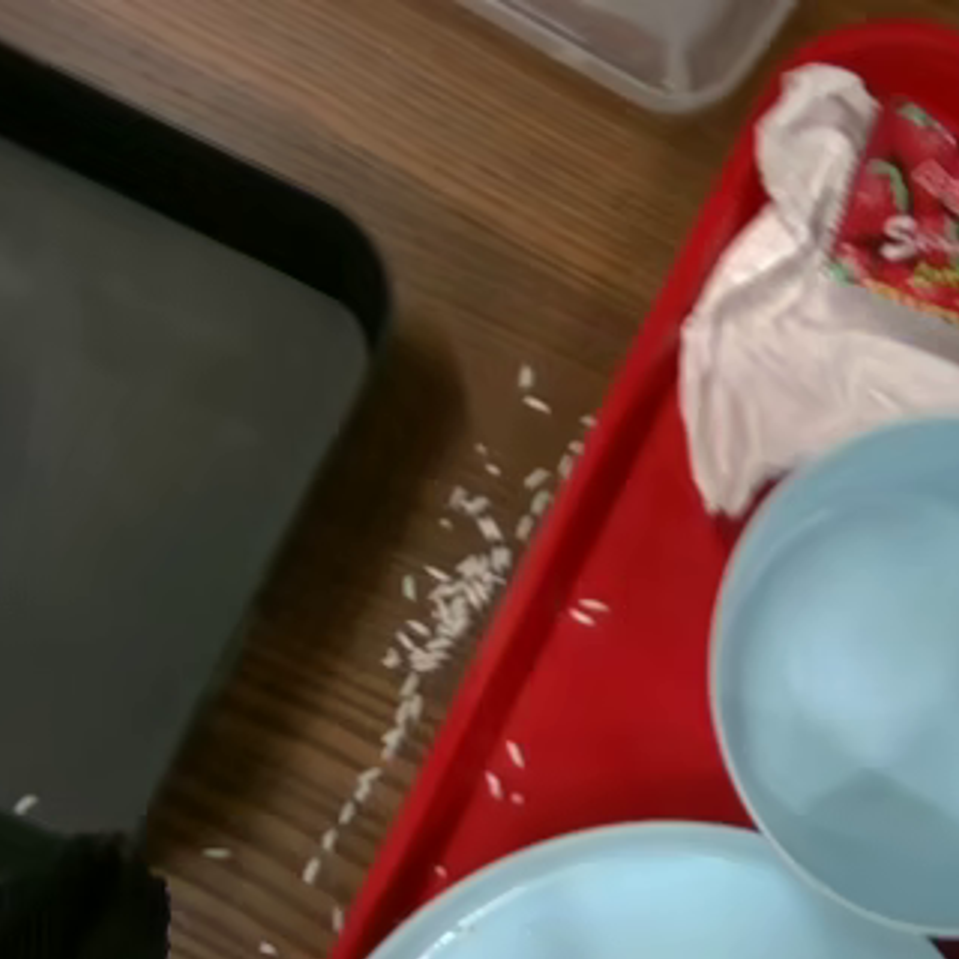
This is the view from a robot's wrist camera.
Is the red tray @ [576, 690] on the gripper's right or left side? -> From what I can see, left.
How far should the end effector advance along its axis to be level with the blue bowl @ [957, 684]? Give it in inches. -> Approximately 6.0 inches.
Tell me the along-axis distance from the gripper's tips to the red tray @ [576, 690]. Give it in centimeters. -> About 14.2 centimeters.
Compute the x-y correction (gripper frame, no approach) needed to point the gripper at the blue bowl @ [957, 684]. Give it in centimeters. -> The gripper should go 9.2 centimeters to the right and 8.2 centimeters down.
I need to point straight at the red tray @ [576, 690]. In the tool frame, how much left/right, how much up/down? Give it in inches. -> The in-plane displacement from the gripper axis to the red tray @ [576, 690] amounts to 0.5 inches to the left and 3.0 inches down.
